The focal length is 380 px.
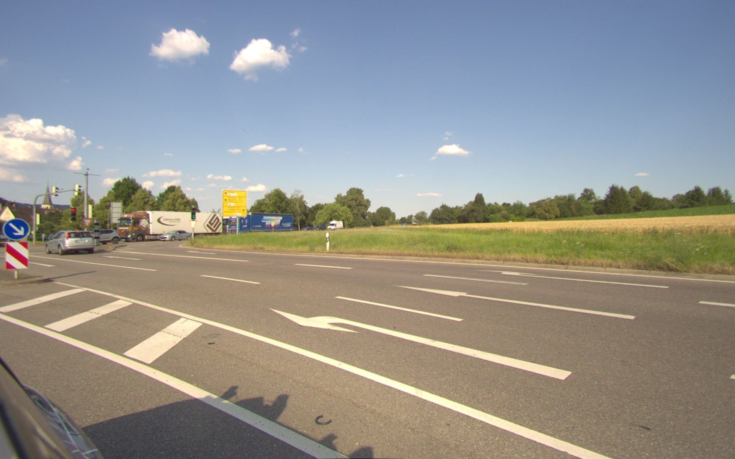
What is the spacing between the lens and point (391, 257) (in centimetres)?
1638

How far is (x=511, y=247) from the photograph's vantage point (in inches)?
611

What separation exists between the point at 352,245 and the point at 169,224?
41360 millimetres

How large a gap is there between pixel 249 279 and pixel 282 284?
179cm

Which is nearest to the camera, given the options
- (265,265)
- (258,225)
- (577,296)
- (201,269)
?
(577,296)

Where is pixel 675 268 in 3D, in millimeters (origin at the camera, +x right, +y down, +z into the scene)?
(7942, 1003, 9688)

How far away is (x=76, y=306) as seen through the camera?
7.40m

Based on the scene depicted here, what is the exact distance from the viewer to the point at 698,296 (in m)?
6.95

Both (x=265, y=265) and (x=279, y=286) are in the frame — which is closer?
(x=279, y=286)

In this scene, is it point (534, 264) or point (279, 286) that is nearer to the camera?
point (279, 286)

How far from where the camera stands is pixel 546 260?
39.8 ft

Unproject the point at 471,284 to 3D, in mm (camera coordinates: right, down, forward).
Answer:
(2668, 1318, 9291)

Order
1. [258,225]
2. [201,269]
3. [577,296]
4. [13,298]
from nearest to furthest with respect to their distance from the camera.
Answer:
1. [577,296]
2. [13,298]
3. [201,269]
4. [258,225]

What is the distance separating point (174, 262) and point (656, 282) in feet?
58.3

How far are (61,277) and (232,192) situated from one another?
82.1 ft

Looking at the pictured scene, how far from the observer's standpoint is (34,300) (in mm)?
8260

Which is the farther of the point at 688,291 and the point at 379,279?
the point at 379,279

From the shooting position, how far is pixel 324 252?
1949cm

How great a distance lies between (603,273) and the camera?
412 inches

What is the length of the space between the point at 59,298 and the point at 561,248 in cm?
1519

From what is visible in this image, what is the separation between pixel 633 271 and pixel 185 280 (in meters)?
12.4

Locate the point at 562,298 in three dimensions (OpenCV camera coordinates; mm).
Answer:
(3763, 1276, 7164)

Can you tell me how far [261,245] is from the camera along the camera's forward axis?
85.1 ft
